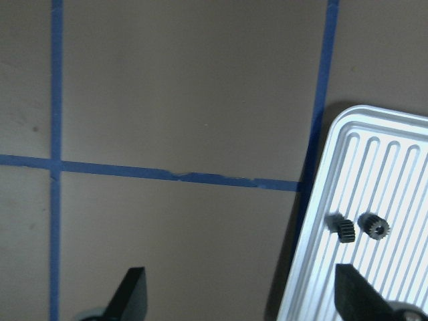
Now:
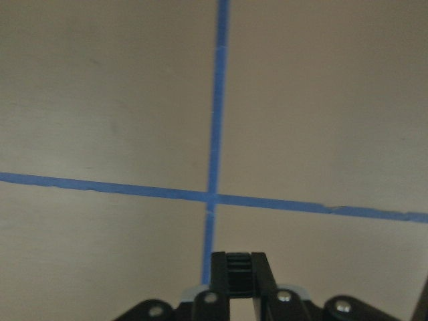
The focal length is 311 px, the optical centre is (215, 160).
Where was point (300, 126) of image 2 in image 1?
[138, 90]
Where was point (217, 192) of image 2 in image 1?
[62, 159]
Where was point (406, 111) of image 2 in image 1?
[242, 76]
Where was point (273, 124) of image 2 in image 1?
[111, 88]
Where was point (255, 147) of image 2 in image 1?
[96, 112]
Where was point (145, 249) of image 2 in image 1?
out of view
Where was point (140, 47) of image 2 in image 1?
out of view
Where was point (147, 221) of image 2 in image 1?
out of view
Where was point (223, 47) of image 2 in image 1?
[54, 9]
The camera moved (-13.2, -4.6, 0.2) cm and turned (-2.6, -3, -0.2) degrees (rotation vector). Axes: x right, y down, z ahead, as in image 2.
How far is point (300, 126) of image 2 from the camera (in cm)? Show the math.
In image 1: (138, 90)
Lens distortion: small
With the camera's turn undone = (138, 90) rotated by (2.6, 3, 0.2) degrees = (155, 76)
Shift in x = 155 - 300 = -145 px
Pixels from centre = 155 - 215 = -60 px
Depth = (focal length × move right - pixels from centre × move ahead) / shift = (311 × (-13.2) - (-60) × 0.2) / (-145) = (-4105.2 - (-12)) / (-145) = -4093.2 / (-145) = 28.2 cm
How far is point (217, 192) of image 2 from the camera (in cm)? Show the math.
In image 1: (62, 159)
Lens distortion: small
With the camera's turn undone = (62, 159) rotated by (2.6, 3, 0.2) degrees = (82, 145)
Shift in x = 82 - 217 = -135 px
Pixels from centre = 82 - 215 = -133 px
Depth = (focal length × move right - pixels from centre × move ahead) / shift = (311 × (-13.2) - (-133) × 0.2) / (-135) = (-4105.2 - (-26.6)) / (-135) = -4078.6 / (-135) = 30.2 cm
